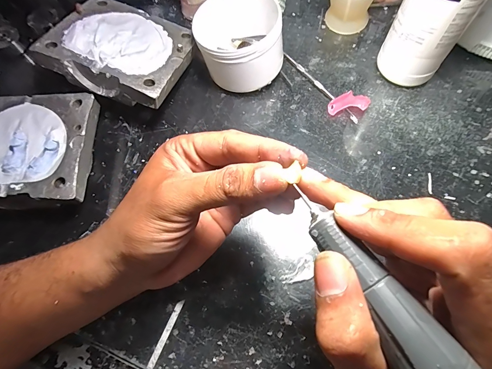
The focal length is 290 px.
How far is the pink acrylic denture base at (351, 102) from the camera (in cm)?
32.7
